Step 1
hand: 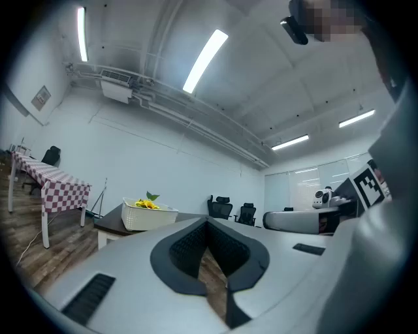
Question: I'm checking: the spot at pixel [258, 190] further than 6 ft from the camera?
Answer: Yes

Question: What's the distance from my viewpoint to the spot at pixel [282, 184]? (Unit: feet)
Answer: Around 10.7 ft

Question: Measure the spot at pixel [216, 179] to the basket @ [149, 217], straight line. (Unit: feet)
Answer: Around 8.4 ft

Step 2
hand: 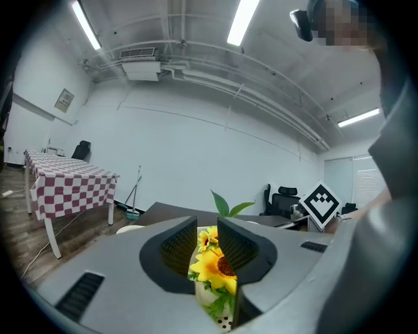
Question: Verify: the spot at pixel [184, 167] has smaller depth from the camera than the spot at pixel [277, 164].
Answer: Yes

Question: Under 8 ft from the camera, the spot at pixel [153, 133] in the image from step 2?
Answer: Yes

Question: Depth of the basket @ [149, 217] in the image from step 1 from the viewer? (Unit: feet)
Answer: Around 1.6 ft

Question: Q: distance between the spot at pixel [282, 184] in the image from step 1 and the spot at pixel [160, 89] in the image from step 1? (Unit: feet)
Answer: Around 16.4 ft

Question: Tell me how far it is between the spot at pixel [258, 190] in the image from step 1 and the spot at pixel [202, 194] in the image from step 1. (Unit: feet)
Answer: Around 8.6 ft

